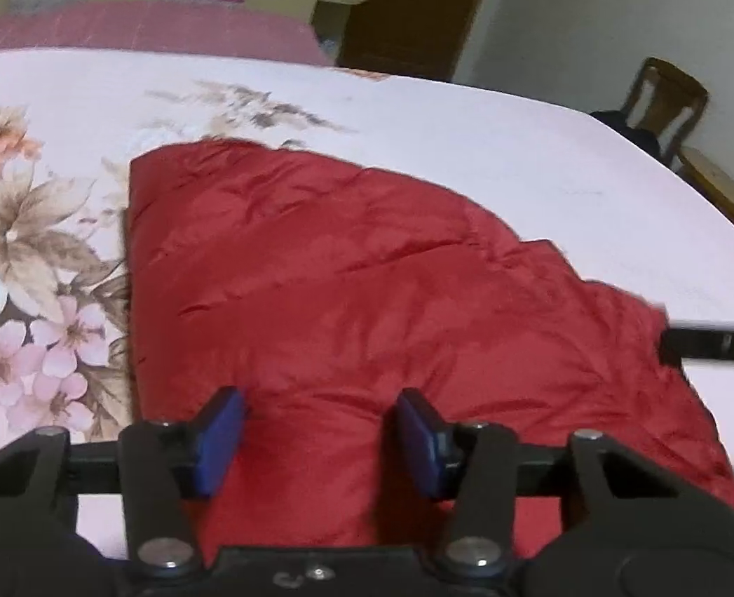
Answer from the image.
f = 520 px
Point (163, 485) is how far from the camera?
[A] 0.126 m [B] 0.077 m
[B] 0.077 m
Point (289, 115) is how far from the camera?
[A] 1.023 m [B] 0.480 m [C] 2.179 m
[B] 0.480 m
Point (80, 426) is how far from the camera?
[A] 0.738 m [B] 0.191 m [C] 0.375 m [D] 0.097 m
[B] 0.191 m
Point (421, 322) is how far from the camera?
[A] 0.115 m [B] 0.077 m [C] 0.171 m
[C] 0.171 m
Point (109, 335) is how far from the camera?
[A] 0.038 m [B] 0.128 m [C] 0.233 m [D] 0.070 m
[C] 0.233 m
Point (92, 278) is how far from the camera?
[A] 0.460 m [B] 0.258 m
[B] 0.258 m
